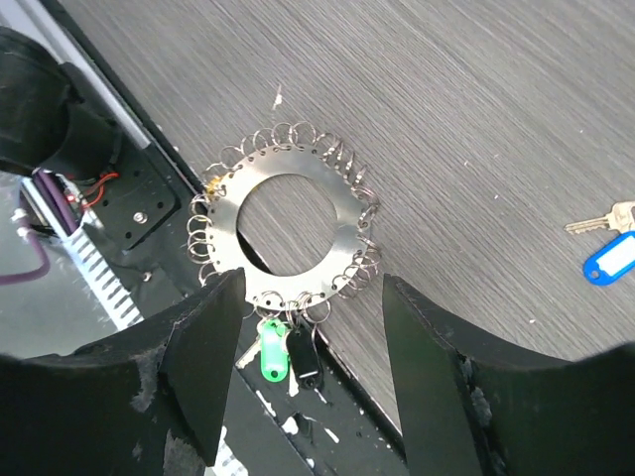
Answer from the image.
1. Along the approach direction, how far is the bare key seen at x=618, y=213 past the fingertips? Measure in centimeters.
About 10.8 centimeters.
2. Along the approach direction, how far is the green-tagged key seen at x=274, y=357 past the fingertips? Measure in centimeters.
About 4.3 centimeters.
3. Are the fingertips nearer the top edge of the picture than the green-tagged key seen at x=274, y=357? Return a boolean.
True.
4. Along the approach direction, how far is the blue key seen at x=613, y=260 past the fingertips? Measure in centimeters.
About 8.0 centimeters.
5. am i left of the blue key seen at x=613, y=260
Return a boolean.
true
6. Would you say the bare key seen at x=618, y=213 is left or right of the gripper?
Right, judging by the image.
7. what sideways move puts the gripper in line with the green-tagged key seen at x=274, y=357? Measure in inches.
That's 1.3 inches to the left.
